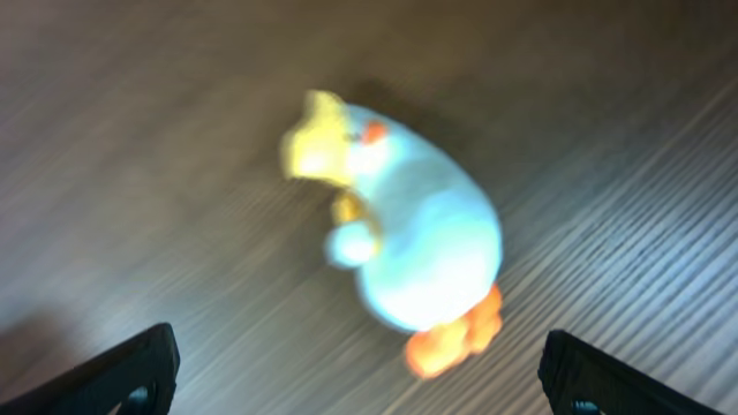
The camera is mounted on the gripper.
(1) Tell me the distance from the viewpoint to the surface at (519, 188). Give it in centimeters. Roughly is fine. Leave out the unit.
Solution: 23
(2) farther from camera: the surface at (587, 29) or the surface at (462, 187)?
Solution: surface at (587, 29)
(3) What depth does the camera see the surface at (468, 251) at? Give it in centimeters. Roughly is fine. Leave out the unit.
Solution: 16
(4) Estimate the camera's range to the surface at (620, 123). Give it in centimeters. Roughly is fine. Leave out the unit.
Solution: 24
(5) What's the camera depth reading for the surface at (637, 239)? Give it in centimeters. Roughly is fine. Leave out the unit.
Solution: 24
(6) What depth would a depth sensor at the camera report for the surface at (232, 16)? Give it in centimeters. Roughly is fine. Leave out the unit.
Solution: 23
